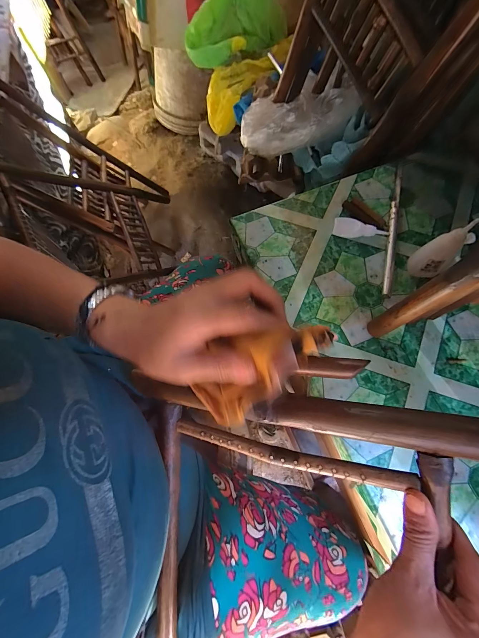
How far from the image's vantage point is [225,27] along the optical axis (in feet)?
2.35

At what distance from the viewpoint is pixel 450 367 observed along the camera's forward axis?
1.159 feet

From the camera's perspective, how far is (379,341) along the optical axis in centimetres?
36.6

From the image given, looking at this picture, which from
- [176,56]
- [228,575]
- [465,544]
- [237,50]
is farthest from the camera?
[176,56]

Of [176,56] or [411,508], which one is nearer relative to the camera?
[411,508]

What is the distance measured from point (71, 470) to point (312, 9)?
73.0 centimetres

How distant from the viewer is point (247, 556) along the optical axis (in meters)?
0.35

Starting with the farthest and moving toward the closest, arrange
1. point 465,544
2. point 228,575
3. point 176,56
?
point 176,56, point 228,575, point 465,544

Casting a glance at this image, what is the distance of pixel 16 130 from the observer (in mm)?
681

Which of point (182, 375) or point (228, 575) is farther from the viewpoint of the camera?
point (228, 575)

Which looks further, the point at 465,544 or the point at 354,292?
the point at 354,292

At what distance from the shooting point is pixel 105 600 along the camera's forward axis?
0.17 m

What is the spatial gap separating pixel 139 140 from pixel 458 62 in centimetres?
121.2

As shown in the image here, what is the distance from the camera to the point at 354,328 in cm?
37.2

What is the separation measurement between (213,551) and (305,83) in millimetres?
859

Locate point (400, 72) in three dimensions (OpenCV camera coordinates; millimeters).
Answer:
(227, -347, 391)

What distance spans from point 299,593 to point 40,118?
1093 millimetres

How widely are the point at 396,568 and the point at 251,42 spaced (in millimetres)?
1027

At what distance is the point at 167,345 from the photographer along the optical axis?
0.21 m

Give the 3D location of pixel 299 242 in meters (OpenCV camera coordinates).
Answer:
(0.089, -0.115, 0.415)

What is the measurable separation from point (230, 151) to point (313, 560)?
3.882 ft

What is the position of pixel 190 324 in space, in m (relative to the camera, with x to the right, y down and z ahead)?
(-0.036, 0.004, 0.207)

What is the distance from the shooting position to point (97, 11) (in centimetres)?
170.6
